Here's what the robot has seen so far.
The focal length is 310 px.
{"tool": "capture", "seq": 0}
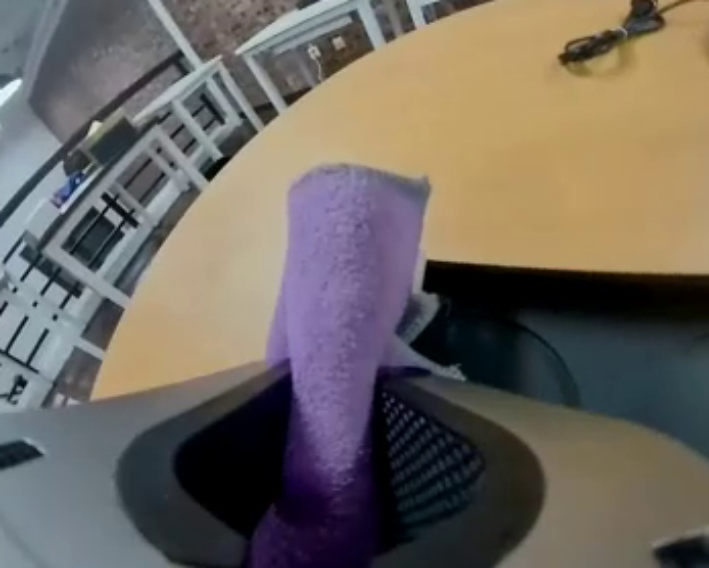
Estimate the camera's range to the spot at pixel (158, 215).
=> Looks like 223 cm.
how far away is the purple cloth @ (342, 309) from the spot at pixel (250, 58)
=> Best guess: 186 cm.
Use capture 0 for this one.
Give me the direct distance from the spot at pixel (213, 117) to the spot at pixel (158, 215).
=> roughly 121 cm
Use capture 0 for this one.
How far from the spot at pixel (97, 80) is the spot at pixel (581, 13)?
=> About 470 cm, straight-line.
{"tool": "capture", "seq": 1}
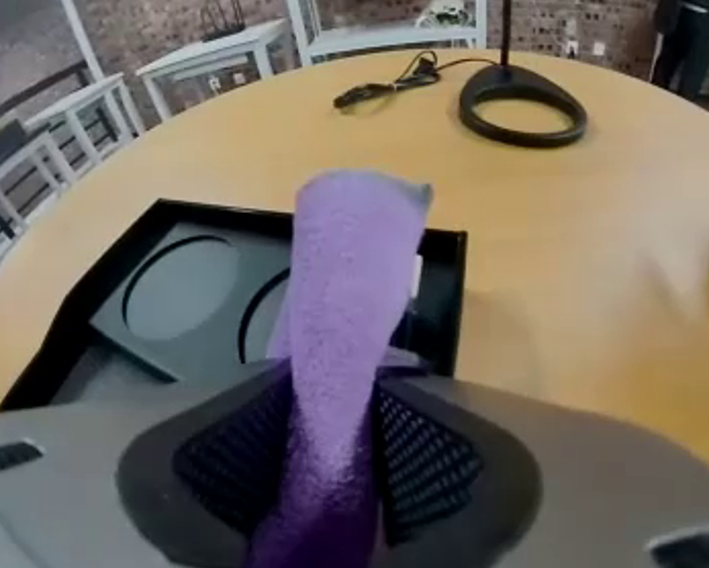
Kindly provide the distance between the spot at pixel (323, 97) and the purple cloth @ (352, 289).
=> It's about 40 cm.
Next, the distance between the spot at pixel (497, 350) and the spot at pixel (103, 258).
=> approx 24 cm
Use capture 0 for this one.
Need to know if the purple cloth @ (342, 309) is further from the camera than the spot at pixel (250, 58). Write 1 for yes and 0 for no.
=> 0
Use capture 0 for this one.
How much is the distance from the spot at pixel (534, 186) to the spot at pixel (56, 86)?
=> Somewhere around 559 cm.
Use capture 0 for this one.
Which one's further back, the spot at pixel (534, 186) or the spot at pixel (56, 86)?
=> The spot at pixel (56, 86) is deeper.
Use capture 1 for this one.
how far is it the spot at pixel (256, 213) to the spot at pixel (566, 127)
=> Around 32 cm, point to point.
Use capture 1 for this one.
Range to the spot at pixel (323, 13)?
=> Its depth is about 155 cm.
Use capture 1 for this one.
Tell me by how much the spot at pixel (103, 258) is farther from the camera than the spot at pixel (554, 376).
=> I'd say 3 cm.
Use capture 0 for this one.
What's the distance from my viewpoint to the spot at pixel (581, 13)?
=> The spot at pixel (581, 13) sits about 23 cm away.
